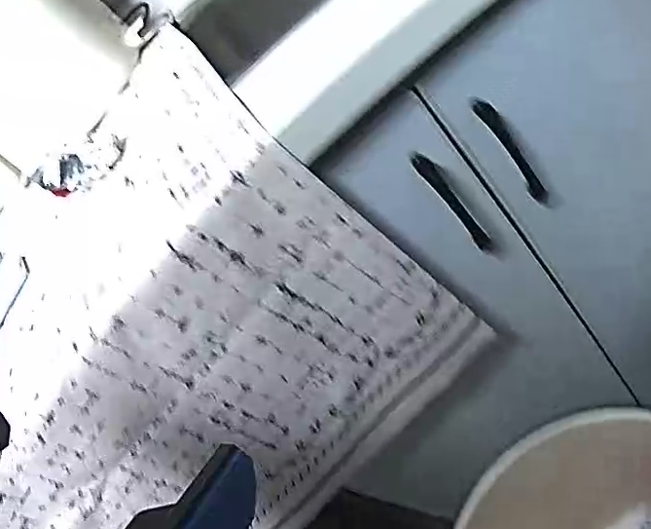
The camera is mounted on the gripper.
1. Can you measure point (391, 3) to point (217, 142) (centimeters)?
Around 15.1 centimeters.
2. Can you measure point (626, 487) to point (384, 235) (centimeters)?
Around 31.5 centimeters.
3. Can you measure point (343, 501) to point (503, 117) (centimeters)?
Around 47.1 centimeters.
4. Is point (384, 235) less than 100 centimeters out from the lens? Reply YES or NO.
YES.
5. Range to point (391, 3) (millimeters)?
It's 376 millimeters away.
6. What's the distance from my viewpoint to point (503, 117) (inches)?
About 17.3 inches from the camera.
